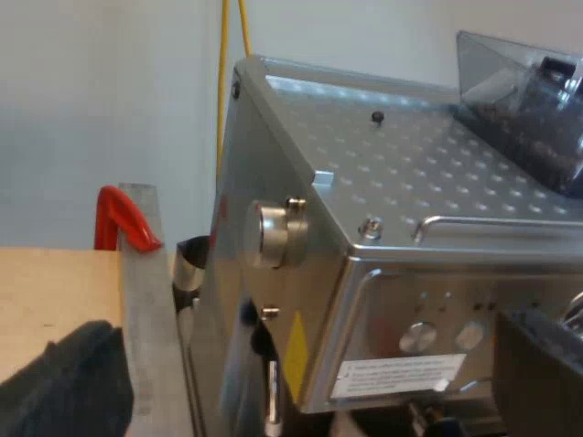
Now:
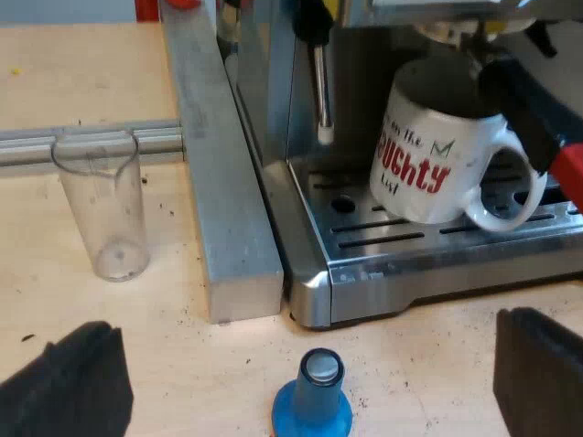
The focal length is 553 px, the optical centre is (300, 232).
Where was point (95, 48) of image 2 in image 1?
[48, 280]
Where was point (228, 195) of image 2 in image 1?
out of view
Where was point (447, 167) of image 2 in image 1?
out of view
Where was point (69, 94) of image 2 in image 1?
[12, 335]
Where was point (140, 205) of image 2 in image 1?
out of view
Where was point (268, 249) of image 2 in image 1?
out of view
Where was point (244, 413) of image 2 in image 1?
out of view
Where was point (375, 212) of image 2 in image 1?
out of view
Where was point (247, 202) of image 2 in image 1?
out of view
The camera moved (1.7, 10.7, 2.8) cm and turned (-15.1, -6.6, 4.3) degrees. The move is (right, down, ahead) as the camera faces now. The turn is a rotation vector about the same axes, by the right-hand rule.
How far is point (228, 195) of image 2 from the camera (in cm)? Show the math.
Match in image 1: out of view, so can't triangulate
Depth: about 41.3 cm
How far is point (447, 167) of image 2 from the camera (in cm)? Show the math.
Match in image 1: out of view, so can't triangulate
Depth: about 36.8 cm
